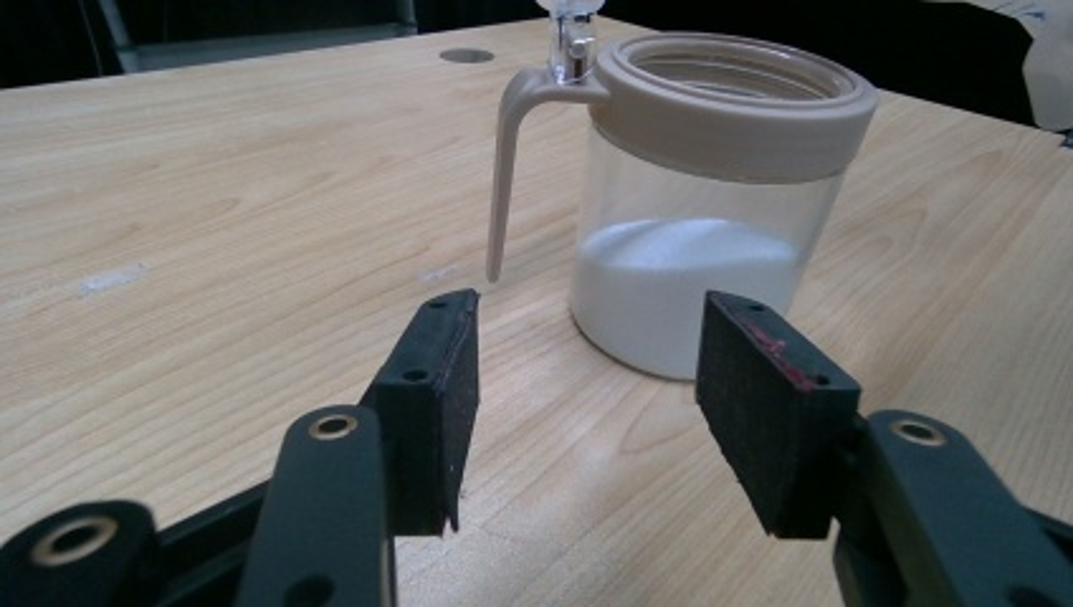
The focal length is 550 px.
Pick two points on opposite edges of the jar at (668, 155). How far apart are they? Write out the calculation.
Physical size ≈ 11.2 cm
Endpoints: (594, 342), (716, 34)
Apparent size = √((716 − 594)² + (342 − 34)²) = 331 px
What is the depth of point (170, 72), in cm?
40.6
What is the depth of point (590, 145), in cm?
16.8
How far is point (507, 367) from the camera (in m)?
0.19
